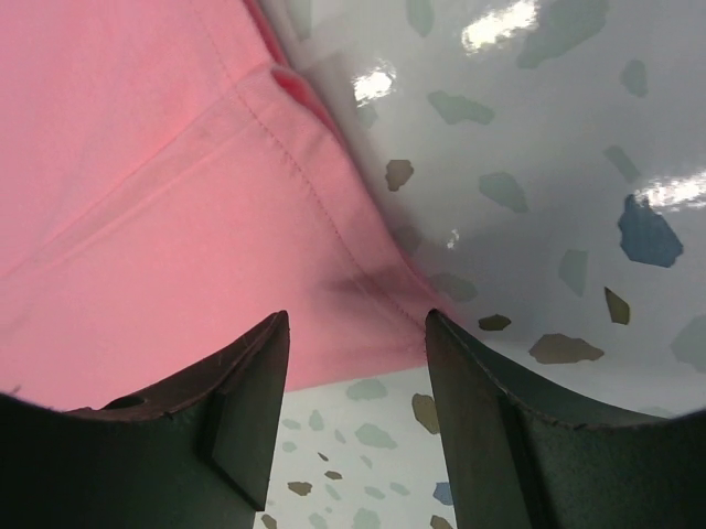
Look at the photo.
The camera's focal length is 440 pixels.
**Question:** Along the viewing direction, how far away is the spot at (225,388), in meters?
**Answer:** 0.084 m.

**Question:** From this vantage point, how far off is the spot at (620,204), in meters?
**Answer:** 0.112 m.

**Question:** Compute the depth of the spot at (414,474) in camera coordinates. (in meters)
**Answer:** 0.194 m.

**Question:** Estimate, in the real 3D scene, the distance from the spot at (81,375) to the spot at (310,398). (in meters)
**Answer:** 0.189 m.

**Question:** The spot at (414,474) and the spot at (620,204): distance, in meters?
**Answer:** 0.143 m.

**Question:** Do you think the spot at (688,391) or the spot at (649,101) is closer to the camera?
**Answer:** The spot at (649,101).

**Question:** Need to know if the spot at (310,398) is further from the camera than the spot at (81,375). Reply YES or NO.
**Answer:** NO.

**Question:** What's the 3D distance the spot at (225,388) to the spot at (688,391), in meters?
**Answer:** 0.130 m.

